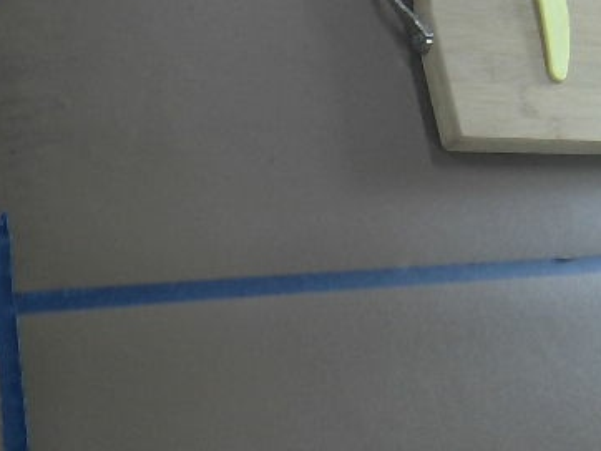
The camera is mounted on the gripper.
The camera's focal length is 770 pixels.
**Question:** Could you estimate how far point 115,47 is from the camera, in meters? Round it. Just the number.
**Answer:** 0.38

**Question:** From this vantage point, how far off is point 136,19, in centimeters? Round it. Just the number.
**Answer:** 39

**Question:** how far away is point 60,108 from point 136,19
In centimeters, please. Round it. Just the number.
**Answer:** 7

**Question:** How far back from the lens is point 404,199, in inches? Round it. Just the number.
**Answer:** 16

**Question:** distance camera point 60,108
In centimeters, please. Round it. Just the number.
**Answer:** 36

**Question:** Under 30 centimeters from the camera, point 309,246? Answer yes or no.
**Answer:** No

